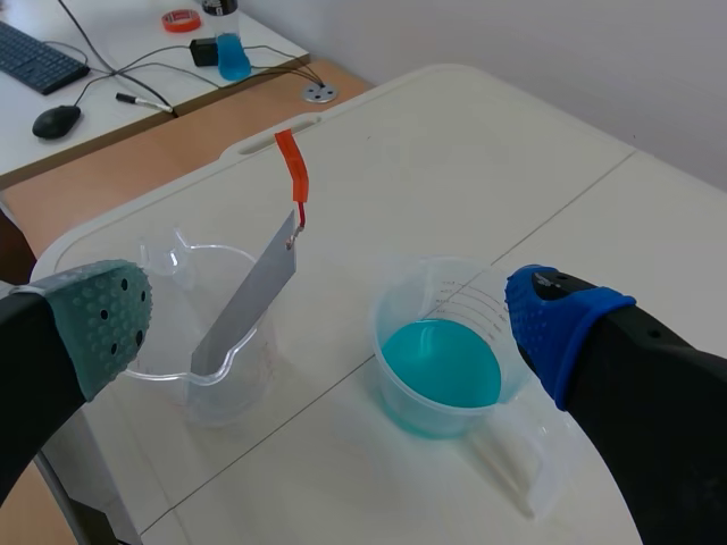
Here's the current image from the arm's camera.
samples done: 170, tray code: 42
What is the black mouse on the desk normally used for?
It is normally used to move the pointer and click on things on a computer.
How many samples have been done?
170 samples have been done.
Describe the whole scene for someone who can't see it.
A gripper with one teal and one blue rubbery fingertip is open above a pale folding-style table. On the table are two see-through plastic containers, one of them holding a bright blue liquid and the other a grey strip with a red wire and tape on top. Behind it is a desk with computer accessories, cables, a roll of tape and a bottle.
What's the spatial distance between the metal plate at (243, 301) and the blue solution at (441, 363)? Measure in inches. Number only.
5.3
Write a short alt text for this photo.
Two gripper fingers reach over a pale table holding two clear plastic jugs, one with a metal strip in it and one with blue liquid.
